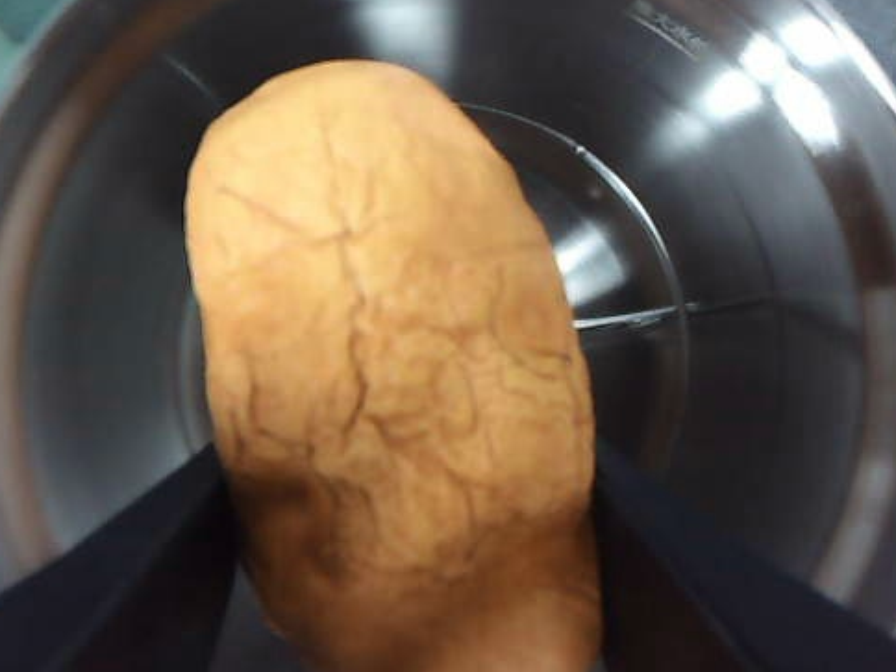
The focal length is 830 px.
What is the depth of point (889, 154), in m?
0.130
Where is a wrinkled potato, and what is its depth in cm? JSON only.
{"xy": [389, 374], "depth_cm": 9.5}
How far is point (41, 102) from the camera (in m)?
0.133
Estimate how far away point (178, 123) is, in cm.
15.4
